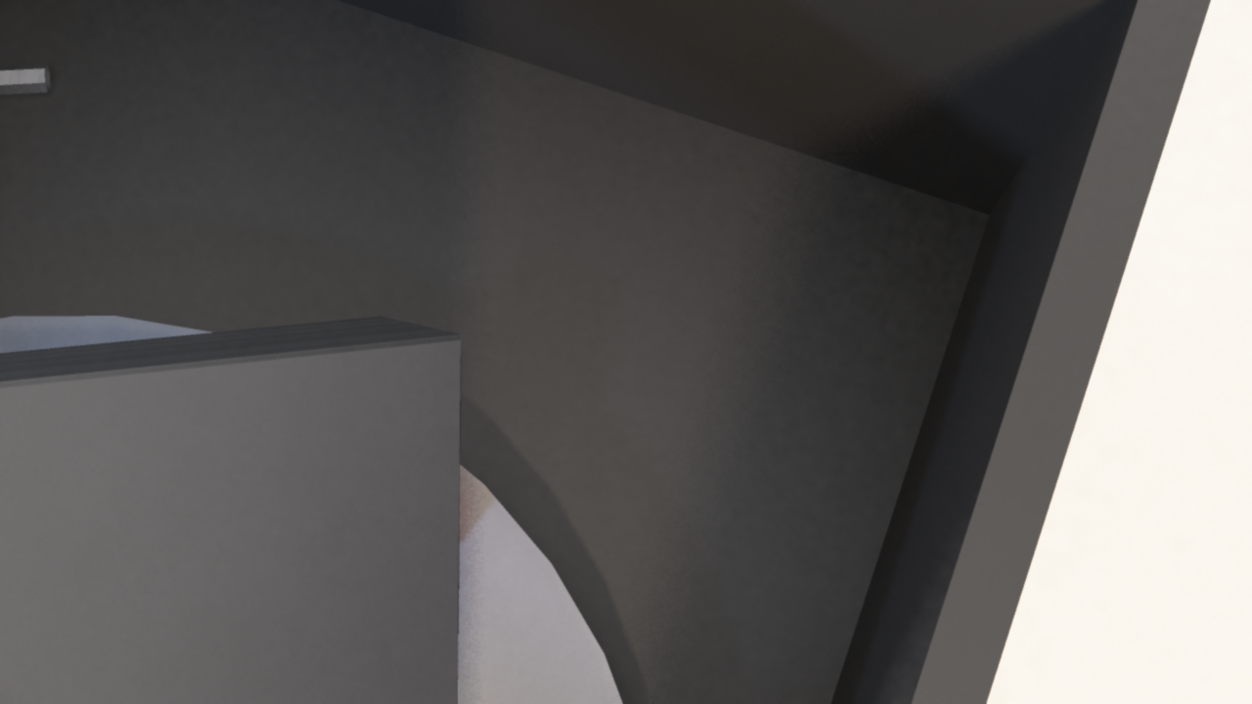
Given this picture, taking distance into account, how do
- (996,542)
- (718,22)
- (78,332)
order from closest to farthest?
1. (996,542)
2. (718,22)
3. (78,332)

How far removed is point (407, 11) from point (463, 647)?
0.136 m

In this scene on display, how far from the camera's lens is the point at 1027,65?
611 mm

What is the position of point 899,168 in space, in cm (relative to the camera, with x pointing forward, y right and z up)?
(73.3, 5.8, 3.9)

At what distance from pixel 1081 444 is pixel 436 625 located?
0.223 metres

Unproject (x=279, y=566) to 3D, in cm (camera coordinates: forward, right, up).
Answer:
(54.4, -5.4, -3.4)

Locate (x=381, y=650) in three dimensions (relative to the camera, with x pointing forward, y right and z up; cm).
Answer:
(55.9, -3.9, -4.8)

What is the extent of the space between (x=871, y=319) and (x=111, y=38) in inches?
6.91

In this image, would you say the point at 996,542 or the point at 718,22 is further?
the point at 718,22

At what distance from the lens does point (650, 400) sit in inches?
29.27

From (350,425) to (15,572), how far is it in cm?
6.2

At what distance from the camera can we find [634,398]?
0.743 metres

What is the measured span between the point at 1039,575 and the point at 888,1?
7.26 inches

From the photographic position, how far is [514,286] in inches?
29.39

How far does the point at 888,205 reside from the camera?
2.458 ft

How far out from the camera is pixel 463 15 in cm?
72.6

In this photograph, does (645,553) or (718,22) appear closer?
(718,22)

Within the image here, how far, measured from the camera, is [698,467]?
0.742m

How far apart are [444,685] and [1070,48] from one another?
151 mm

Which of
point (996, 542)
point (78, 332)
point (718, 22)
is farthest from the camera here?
point (78, 332)

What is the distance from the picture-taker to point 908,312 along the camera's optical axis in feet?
2.448

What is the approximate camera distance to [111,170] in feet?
2.458

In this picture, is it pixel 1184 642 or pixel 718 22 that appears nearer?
pixel 718 22
